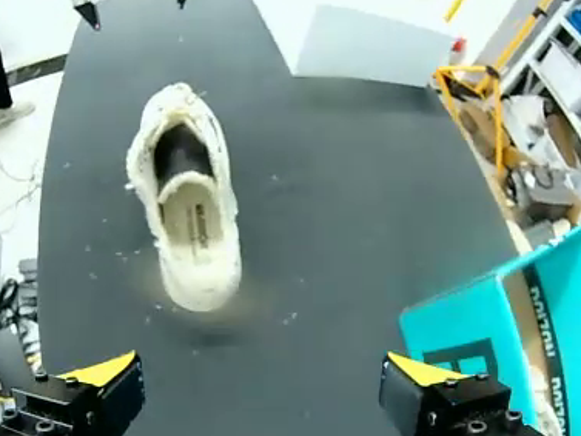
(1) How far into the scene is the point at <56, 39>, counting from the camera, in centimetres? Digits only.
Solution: 121.0
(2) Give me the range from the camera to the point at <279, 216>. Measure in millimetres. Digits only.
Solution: 370
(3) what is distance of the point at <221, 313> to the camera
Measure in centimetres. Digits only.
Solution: 30.3
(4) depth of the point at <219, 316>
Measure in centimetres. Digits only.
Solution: 30.2
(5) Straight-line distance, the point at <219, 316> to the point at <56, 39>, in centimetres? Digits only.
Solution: 182.3
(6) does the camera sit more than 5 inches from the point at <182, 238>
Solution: Yes
